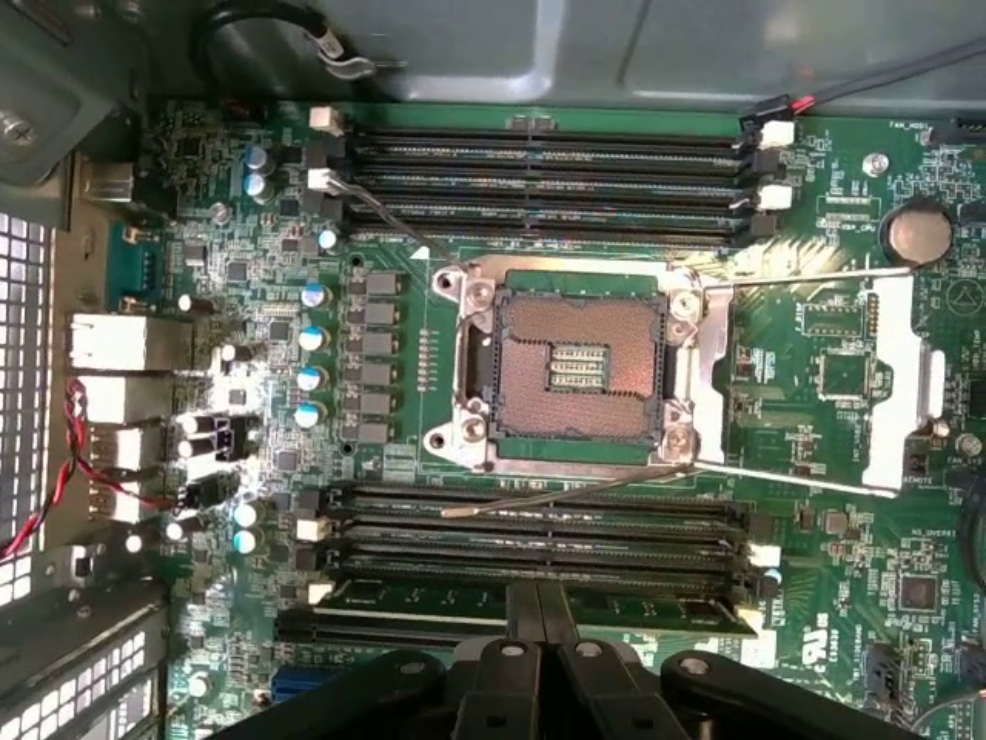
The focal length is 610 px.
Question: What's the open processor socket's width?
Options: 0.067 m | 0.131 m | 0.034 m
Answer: 0.067 m

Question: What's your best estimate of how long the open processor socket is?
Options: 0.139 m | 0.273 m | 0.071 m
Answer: 0.139 m

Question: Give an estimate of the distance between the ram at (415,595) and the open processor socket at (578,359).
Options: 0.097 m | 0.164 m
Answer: 0.097 m

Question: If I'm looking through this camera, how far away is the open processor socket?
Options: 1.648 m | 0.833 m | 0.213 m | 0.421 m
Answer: 0.213 m

